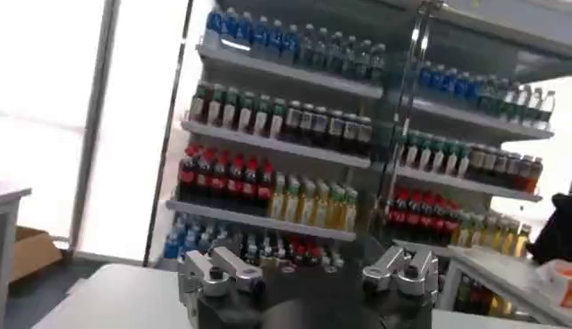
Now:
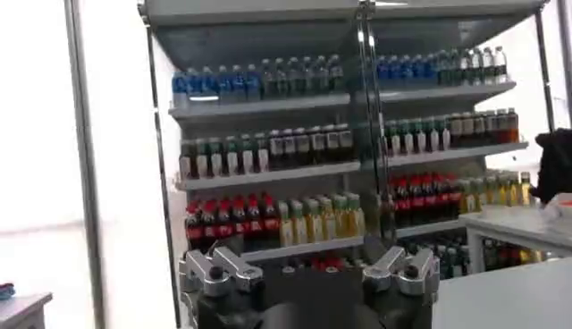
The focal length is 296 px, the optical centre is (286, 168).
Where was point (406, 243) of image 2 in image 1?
hidden
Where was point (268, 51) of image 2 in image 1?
[315, 17]
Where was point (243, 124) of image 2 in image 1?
[267, 84]
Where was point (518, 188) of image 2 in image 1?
[515, 238]
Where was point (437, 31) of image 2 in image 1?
[495, 54]
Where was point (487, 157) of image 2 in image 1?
[494, 198]
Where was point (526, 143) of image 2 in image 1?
[540, 198]
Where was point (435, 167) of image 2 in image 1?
[441, 190]
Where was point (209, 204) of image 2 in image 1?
[209, 152]
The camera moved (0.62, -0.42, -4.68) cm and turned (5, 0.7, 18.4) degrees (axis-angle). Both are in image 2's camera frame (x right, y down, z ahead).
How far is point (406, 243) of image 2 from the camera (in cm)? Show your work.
Same point in image 1: hidden, so can't triangulate
Depth by eye ≈ 163.7 cm
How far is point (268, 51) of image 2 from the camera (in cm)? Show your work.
Same point in image 1: (315, 17)
Lens distortion: small
With the camera's turn undone = (315, 17) rotated by (-5, -0.7, -18.4) degrees = (267, 47)
Disparity in y = 47 - 51 = -4 px, too small to triangulate
Depth by eye ≈ 162.8 cm
